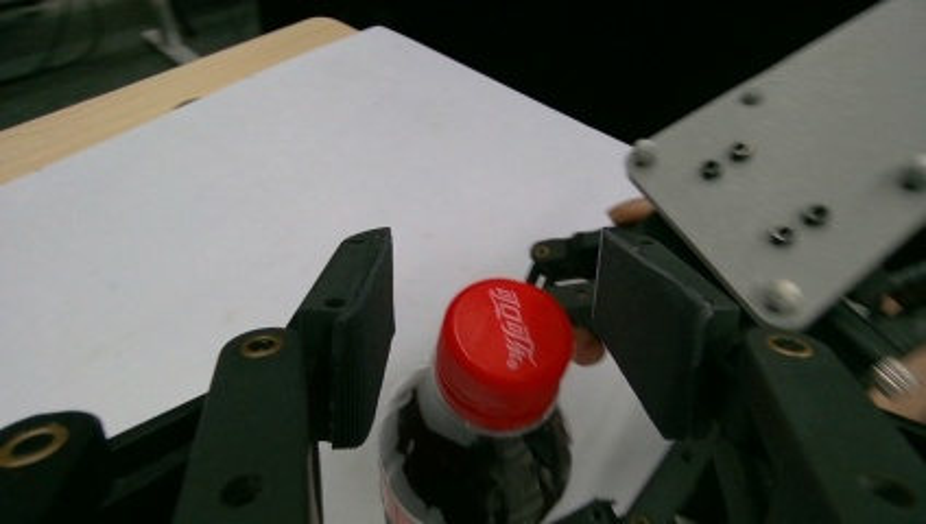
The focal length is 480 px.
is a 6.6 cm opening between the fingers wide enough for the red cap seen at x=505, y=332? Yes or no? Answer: Yes.
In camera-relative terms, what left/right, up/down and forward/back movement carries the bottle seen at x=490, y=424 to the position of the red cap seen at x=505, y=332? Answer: Right 0.4 cm, up 2.3 cm and back 0.2 cm.
